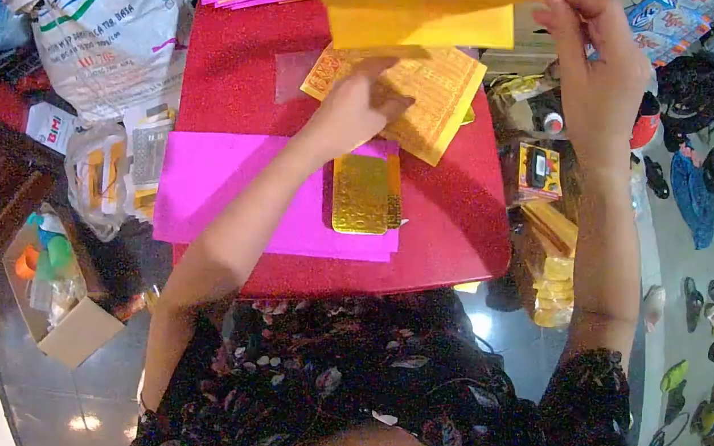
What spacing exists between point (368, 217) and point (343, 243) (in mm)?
42

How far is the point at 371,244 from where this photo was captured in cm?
40.4

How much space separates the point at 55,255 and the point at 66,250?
5.6 cm

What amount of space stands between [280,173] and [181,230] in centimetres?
17.1

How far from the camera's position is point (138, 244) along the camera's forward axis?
847mm

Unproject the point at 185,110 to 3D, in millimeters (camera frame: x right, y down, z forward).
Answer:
(-242, -158, 436)

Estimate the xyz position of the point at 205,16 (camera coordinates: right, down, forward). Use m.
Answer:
(-0.231, -0.319, 0.437)

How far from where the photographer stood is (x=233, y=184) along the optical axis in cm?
42.3

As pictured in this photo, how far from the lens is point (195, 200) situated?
41.2 centimetres

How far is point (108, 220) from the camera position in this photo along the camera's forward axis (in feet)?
2.617

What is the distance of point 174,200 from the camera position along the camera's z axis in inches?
16.05

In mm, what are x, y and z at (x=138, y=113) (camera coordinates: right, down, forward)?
(-590, -293, 785)

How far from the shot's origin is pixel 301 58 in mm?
438

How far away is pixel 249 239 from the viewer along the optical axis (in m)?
0.334

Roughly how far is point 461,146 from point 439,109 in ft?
0.183

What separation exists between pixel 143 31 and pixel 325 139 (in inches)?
25.58

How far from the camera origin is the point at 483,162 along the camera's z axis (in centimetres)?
44.4

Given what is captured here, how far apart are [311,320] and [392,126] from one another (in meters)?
0.257
